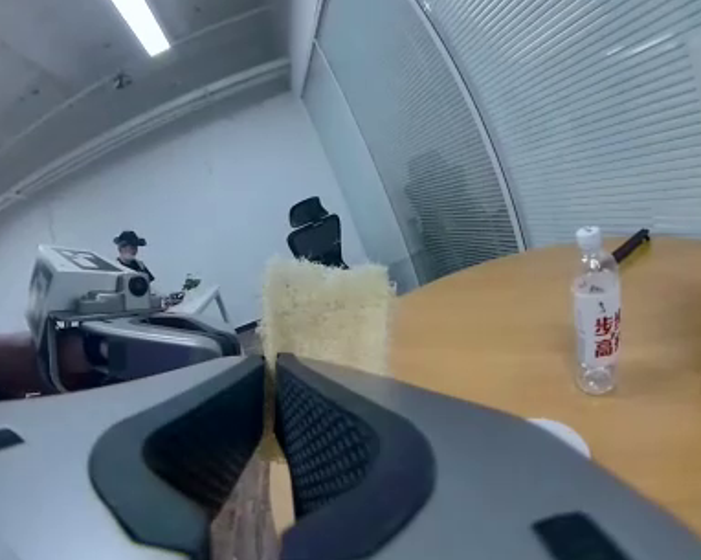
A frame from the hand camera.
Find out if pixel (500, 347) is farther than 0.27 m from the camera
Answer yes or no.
yes

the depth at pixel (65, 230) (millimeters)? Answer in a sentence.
The depth of pixel (65, 230) is 2643 mm.

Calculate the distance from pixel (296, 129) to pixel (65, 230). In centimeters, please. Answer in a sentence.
distance from pixel (296, 129) to pixel (65, 230) is roughly 373.7 cm

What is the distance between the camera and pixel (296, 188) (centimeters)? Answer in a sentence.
From where the picture was taken, pixel (296, 188) is about 321.1 cm away.

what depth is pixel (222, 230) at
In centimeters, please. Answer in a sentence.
The distance from the camera to pixel (222, 230) is 314.3 cm.

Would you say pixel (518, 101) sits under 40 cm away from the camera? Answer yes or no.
no

